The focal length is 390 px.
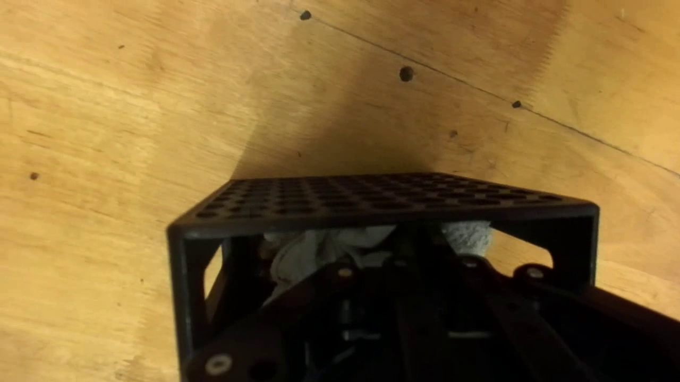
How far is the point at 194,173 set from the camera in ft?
0.767

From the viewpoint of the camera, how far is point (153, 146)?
0.228 m

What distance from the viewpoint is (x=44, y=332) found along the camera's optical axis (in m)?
0.233

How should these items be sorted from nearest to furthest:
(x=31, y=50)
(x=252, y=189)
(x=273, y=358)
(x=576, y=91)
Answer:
(x=273, y=358) → (x=252, y=189) → (x=31, y=50) → (x=576, y=91)

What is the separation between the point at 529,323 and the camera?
91 mm

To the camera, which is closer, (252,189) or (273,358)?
(273,358)

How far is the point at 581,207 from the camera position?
130 mm

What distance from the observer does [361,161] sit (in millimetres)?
249

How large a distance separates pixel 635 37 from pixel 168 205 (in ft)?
1.065

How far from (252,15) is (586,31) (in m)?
0.216

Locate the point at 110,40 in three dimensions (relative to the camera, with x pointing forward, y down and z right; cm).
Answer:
(21.7, -8.6, -12.9)

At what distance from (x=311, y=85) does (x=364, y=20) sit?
5.0 centimetres

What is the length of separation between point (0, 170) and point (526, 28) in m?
0.325

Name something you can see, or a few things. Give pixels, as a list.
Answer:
- white towel [313,252]

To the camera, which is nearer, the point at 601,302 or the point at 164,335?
the point at 601,302

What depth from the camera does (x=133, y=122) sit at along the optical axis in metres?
0.225

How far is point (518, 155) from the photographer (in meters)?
0.264

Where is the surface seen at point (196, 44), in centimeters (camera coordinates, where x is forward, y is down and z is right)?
(22.4, -8.6, -8.3)
